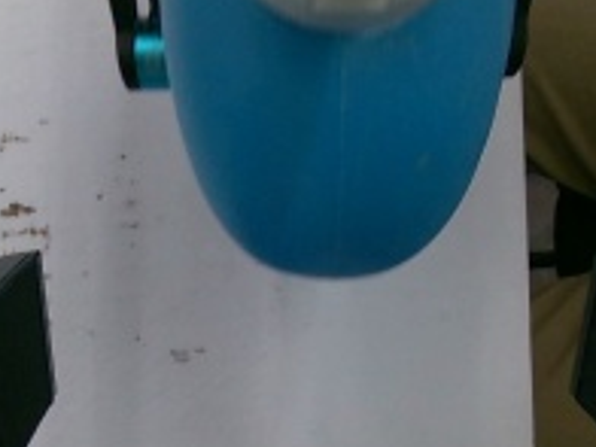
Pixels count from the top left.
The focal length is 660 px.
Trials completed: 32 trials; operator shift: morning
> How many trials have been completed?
32 trials
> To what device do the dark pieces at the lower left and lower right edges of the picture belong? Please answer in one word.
Gripper
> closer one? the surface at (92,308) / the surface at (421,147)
the surface at (421,147)
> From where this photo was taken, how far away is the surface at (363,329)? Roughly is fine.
approximately 303 mm
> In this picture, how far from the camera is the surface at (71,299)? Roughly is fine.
approximately 298 mm
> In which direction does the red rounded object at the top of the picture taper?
The rounded object is blue rather than red, and it tapers towards the bottom of the picture.
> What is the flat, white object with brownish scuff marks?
The flat, white object with brownish scuff marks appears to be a tabletop.
